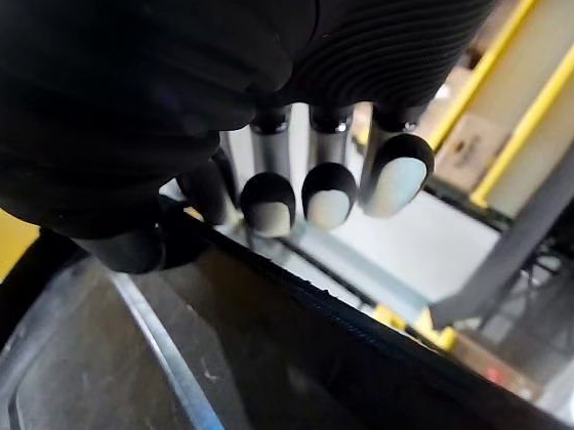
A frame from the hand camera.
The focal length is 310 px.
Q1. distance the surface at (131, 249) and the surface at (220, 240)
[mm] Format: JSON
A1. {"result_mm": 30}

Q2. what is distance of the surface at (173, 200) to the camera
[mm] Format: JSON
A2. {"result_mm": 107}

Q3. hey which is further back, the surface at (283, 156) or the surface at (447, 426)
Format: JSON
A3. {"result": "surface at (283, 156)"}

Q4. From this vantage point, how far off is the surface at (220, 240), in mm? Format: JSON
A4. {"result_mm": 108}

Q5. Can you tell me which is farther away, the surface at (68, 7) or the surface at (131, 249)? Format: JSON
A5. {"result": "surface at (131, 249)"}

